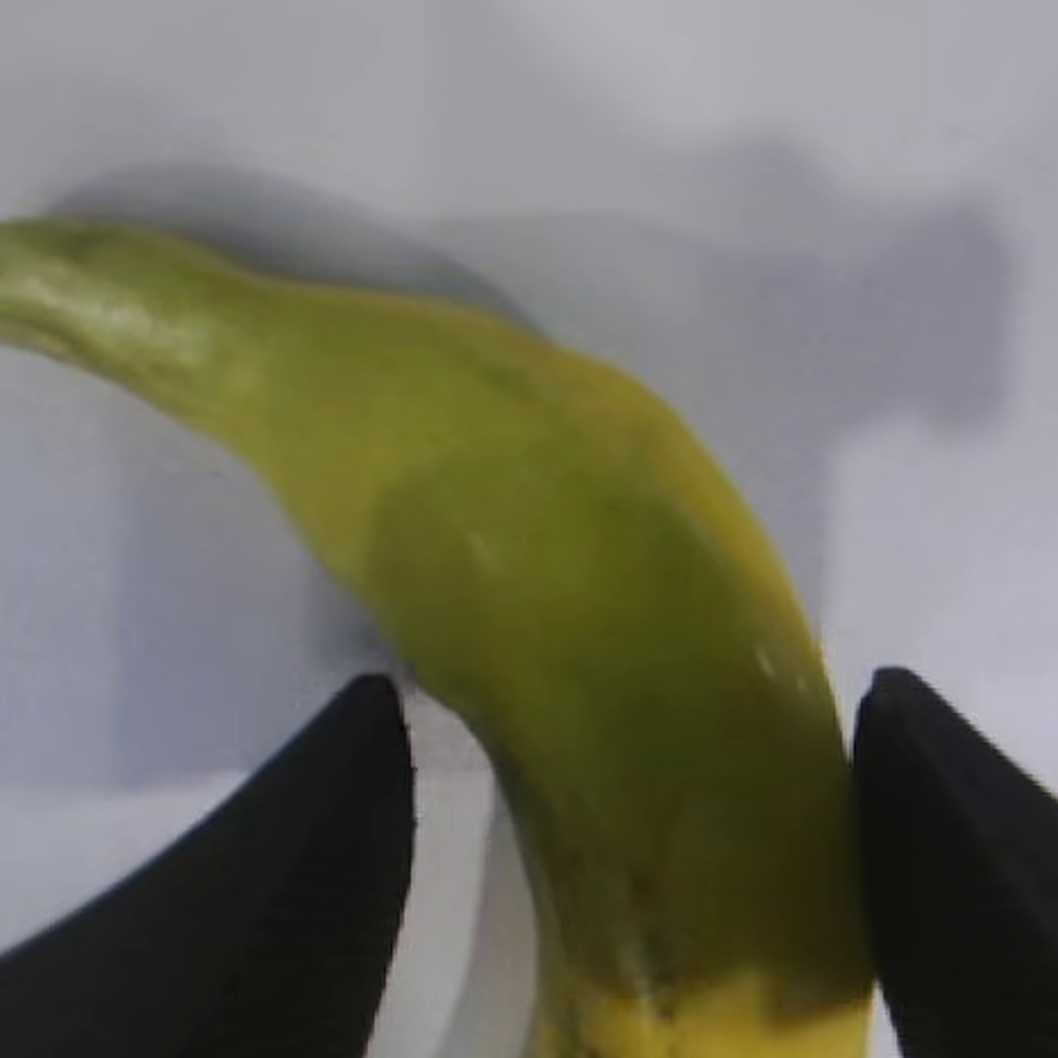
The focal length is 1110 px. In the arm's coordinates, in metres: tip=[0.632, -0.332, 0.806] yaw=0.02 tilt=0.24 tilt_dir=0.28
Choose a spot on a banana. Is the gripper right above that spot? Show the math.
Banana: at (591, 652)
Where the gripper would land: (626, 703)
Gap right in the picture ≈ -0.008 m
Gap up in the picture ≈ 0.020 m
Picture right, in the arm's axes = (cos(yaw), sin(yaw)) = (cos(0.02), sin(0.02)) = (1.000, 0.020)
Picture up, in the arm's axes = (-sin(yaw), cos(yaw)) = (-0.020, 1.000)
Move = gap right · picture right + gap up · picture up = -0.008 · (1.000, 0.020) + 0.020 · (-0.020, 1.000) = (-0.008, 0.020) m
New position = tip + move = (0.632, -0.332) + (-0.008, 0.020) = (0.624, -0.312) m
Distance to move = √((-0.008)² + 0.020²) = 0.022 m
Lined up (within 0.02 m)? 0.022 ≥ 0.02, so no
